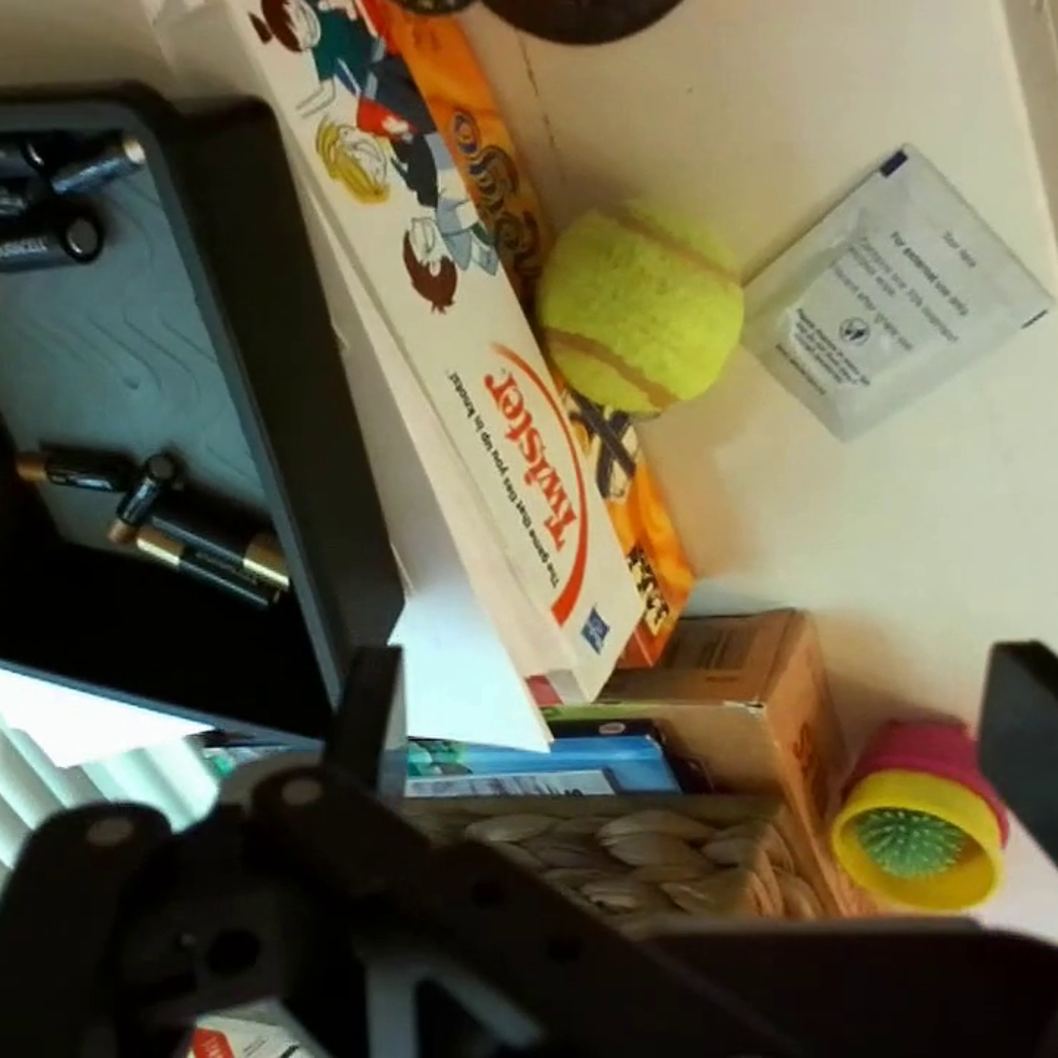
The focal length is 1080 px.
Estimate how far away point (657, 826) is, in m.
0.393
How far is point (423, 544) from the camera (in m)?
0.296
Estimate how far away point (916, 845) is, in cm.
38.4
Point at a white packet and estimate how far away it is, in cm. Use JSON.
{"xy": [898, 291], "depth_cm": 32.0}
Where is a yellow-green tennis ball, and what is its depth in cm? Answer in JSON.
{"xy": [638, 291], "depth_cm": 29.9}
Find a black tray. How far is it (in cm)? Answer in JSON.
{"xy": [155, 350], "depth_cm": 29.2}
